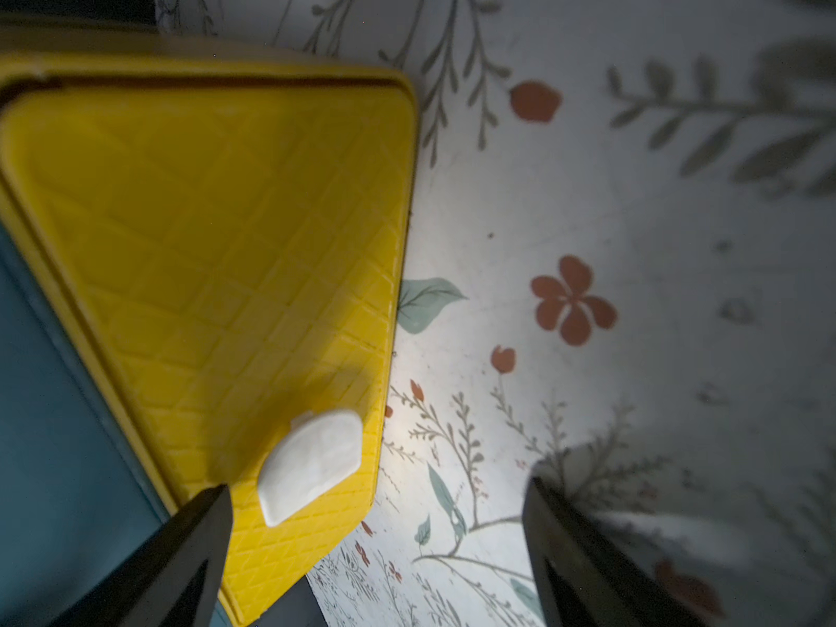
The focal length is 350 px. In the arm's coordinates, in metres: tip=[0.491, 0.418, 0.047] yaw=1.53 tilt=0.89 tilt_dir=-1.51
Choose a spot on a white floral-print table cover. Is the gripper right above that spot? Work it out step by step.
White floral-print table cover: at (649, 294)
Spot straight below the gripper: (460, 443)
Gap right in the image ≈ 0.030 m
Gap up in the image ≈ 0.064 m
Image right, in the arm's axes = (cos(yaw), sin(yaw)) = (cos(1.53), sin(1.53)) = (0.041, 0.999)
Image up, in the arm's axes = (-sin(yaw), cos(yaw)) = (-0.999, 0.041)
Move = gap right × image right + gap up × image up = 0.030 × (0.041, 0.999) + 0.064 × (-0.999, 0.041) = (-0.063, 0.033) m
Goal = tip + move = (0.491, 0.418) + (-0.063, 0.033) = (0.428, 0.451) m
Distance to move = √((-0.063)² + 0.033²) = 0.071 m
Lined up (within 0.02 m)? 0.071 ≥ 0.02, so no
